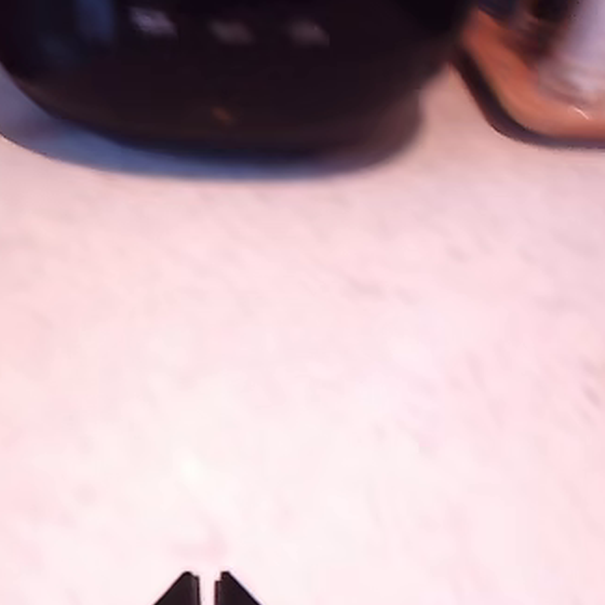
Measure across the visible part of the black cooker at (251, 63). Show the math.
Real size ≈ 19.8 cm
Edges: (2, 63), (442, 63)
Size in the image = 442 - 2 = 440 px
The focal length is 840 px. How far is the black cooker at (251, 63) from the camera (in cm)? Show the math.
Depth = focal length · real size / size in the image = 840 · 19.8 / 440 = 37.8 cm
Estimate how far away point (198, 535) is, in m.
0.249
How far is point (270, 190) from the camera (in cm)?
40.1
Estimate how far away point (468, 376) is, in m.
0.308
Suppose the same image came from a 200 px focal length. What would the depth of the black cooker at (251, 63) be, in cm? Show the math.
Depth = focal length · real size / size in the image = 200 · 19.8 / 440 = 9.0 cm
